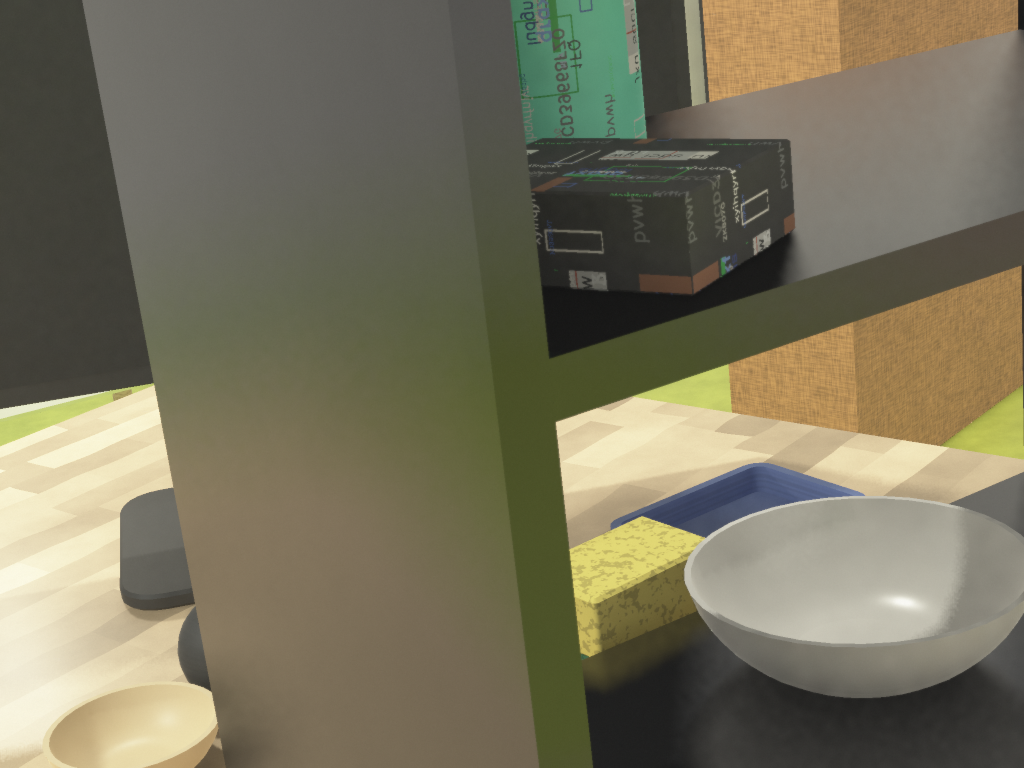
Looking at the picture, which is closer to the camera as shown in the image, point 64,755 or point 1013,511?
point 64,755

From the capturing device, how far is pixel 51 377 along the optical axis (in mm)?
977

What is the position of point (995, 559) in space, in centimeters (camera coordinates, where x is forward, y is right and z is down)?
(78.1, 22.4, 8.1)

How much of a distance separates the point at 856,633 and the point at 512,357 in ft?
1.353

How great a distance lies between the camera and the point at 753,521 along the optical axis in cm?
82.3

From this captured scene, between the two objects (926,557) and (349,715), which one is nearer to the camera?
(349,715)

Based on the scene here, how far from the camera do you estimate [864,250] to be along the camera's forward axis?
0.505m

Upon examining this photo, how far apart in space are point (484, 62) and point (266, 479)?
21.9cm

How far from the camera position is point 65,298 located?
96.6 cm

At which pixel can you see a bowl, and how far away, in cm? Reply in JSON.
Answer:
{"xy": [860, 592], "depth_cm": 81.7}

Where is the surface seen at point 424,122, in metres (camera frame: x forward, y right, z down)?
(0.424, -0.022, -0.066)

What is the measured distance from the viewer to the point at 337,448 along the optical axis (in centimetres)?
52.3

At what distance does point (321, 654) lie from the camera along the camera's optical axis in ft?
1.904

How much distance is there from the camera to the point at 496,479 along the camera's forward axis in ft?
1.450

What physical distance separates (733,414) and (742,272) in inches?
25.88

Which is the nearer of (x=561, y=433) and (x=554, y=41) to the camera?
(x=554, y=41)

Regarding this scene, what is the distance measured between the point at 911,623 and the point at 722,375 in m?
2.367

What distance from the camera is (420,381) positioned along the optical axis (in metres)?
0.463
